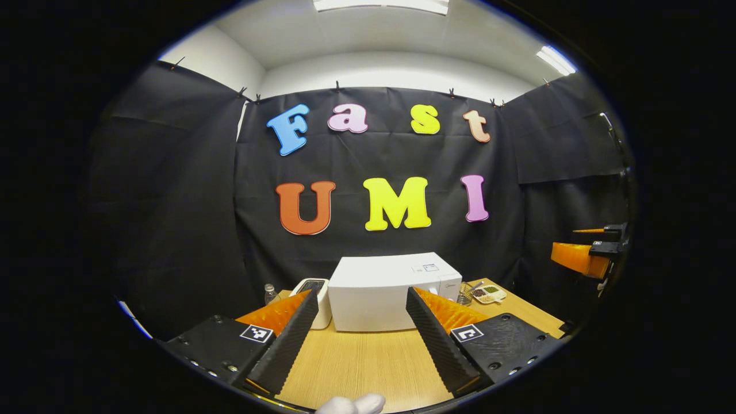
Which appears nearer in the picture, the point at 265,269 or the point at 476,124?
the point at 265,269

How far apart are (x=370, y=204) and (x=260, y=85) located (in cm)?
131.9

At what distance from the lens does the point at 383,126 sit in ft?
3.003

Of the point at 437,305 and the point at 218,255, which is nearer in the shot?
the point at 437,305

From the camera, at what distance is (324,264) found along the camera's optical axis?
84.4cm

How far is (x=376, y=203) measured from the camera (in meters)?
0.897

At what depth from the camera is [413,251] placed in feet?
2.929

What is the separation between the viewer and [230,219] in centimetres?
73.1

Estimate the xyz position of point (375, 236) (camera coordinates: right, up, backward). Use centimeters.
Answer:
(5.0, -14.7, -88.9)

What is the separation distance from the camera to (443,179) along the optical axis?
2.997ft

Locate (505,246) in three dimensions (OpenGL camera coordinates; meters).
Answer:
(0.825, -0.247, -0.836)

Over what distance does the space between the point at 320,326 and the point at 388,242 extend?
55.4 cm

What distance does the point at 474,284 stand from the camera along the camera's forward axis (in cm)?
75.7

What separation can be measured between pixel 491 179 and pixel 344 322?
42.50 inches

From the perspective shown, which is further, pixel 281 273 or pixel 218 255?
pixel 281 273

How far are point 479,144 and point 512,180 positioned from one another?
1.082 feet

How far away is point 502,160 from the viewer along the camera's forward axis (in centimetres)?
86.9

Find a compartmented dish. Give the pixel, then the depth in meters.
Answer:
(489, 294), 0.572 meters
